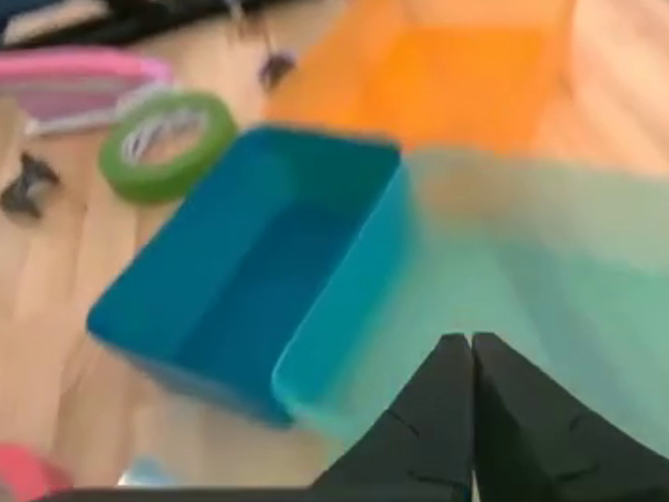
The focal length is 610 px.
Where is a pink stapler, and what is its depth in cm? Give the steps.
Position in the image: (74, 85)
Edges: (12, 94), (171, 80)
Apparent size = sqrt((171 - 12)^2 + (94 - 80)^2) = 160 px
Actual size: about 15.3 cm
Depth = focal length * actual size / apparent size = 610 * 15.3 / 160 = 58.3 cm
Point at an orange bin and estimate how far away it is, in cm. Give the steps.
Position in the image: (433, 70)
Edges: (333, 28), (565, 62)
Apparent size = sqrt((565 - 333)^2 + (62 - 28)^2) = 234 px
Actual size: about 19.7 cm
Depth = focal length * actual size / apparent size = 610 * 19.7 / 234 = 51.4 cm
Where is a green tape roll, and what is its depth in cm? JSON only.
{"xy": [175, 111], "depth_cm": 54.9}
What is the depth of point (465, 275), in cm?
39.8
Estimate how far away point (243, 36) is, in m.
0.665
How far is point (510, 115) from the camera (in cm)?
49.1
